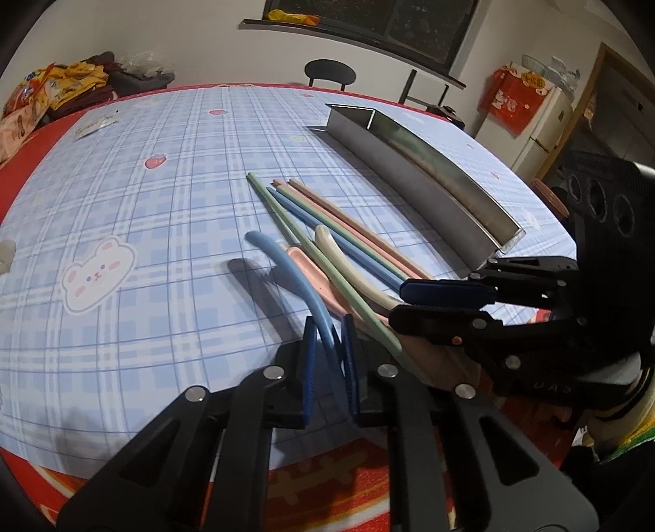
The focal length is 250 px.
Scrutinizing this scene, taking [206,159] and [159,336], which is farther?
[206,159]

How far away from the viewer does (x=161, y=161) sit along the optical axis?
20.3 cm

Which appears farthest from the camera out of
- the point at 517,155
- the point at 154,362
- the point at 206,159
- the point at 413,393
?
the point at 517,155

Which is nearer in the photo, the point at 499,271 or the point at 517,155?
the point at 499,271

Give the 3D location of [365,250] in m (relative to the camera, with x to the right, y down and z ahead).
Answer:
(0.028, -0.009, 0.183)

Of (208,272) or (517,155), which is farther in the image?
(517,155)

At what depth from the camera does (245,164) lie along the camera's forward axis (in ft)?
0.743

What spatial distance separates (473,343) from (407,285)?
0.060m

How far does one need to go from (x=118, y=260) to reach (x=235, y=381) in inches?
4.52

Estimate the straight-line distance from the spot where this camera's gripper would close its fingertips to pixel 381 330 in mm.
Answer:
31

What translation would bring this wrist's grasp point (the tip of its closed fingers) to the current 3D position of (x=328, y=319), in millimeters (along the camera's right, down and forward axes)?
(1, -7, -11)

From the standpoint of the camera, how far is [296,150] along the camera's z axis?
26.7 centimetres

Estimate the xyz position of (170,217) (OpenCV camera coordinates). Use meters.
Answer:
(-0.120, -0.035, 0.163)

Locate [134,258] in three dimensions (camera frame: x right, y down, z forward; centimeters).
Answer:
(-13.0, -0.3, 13.3)

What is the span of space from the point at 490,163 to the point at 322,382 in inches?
25.73

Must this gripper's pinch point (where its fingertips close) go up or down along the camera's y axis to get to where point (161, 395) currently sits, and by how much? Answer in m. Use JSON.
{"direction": "down", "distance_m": 0.031}

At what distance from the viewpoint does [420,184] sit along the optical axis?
22.8cm

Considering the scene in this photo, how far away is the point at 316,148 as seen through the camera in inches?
11.09

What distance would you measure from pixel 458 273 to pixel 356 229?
3.96 inches

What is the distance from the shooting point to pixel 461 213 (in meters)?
0.198

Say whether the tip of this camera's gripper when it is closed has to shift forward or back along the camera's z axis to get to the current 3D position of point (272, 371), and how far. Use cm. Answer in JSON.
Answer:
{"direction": "back", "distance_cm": 5.0}

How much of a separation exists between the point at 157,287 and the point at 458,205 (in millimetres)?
239

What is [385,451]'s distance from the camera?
0.336ft

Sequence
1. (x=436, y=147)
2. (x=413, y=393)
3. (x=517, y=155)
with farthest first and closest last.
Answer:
(x=517, y=155) > (x=436, y=147) > (x=413, y=393)

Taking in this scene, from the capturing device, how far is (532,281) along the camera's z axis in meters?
0.117

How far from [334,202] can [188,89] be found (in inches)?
18.10

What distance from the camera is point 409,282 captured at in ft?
0.490
